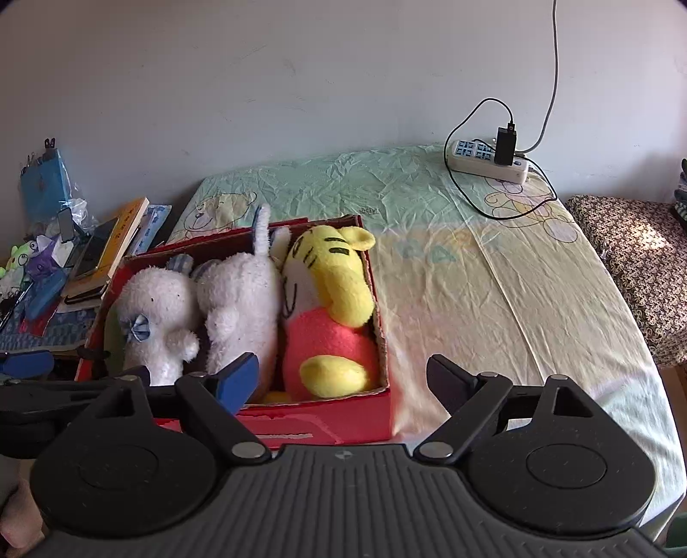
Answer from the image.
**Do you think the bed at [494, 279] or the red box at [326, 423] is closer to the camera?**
red box

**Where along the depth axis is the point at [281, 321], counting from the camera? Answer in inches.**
10.5

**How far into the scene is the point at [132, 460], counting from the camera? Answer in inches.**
1.7

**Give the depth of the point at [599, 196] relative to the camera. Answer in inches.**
27.4

